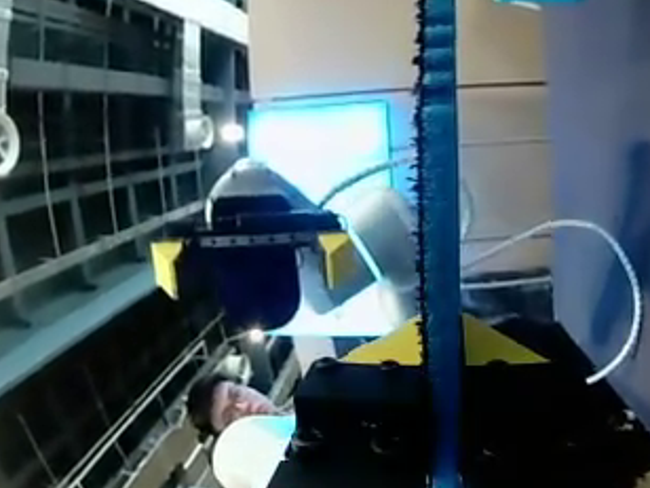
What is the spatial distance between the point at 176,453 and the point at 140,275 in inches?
126.00

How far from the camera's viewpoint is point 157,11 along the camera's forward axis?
5.781m

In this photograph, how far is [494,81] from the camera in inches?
72.06

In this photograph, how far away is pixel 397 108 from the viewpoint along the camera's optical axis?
1966 millimetres

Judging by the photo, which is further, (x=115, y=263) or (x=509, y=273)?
(x=115, y=263)

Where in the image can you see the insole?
(437, 163)

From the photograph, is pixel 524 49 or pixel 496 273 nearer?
pixel 524 49

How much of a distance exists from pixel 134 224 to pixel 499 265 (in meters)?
6.185

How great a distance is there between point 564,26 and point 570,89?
12.3cm

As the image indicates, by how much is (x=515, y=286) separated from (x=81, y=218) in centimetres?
584.8

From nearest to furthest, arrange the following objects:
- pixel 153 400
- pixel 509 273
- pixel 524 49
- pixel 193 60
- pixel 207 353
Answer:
pixel 524 49, pixel 509 273, pixel 193 60, pixel 153 400, pixel 207 353

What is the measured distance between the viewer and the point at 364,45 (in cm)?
191.2

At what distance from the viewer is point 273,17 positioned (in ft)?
6.459

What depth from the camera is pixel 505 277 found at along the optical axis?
2.086 meters

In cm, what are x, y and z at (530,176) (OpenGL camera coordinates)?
(96.7, 30.5, -192.1)

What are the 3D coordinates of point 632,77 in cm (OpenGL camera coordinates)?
(38.7, 20.5, -43.8)

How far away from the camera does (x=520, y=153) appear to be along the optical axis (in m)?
1.897

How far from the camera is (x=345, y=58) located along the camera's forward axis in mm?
1950
